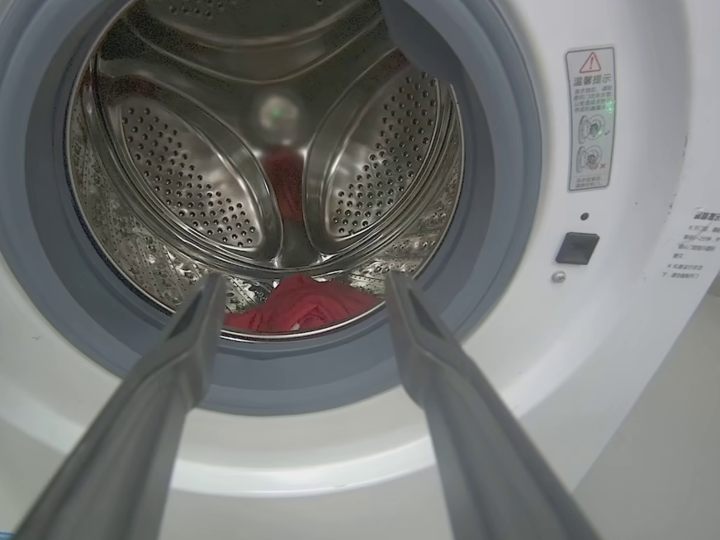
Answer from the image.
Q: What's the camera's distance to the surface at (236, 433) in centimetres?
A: 33.5
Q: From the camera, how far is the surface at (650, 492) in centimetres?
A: 69.2
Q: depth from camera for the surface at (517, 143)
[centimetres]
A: 23.7
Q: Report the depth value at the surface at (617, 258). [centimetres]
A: 28.2
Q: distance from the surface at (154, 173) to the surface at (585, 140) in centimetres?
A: 55.2
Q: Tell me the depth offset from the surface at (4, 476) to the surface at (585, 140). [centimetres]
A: -6.1
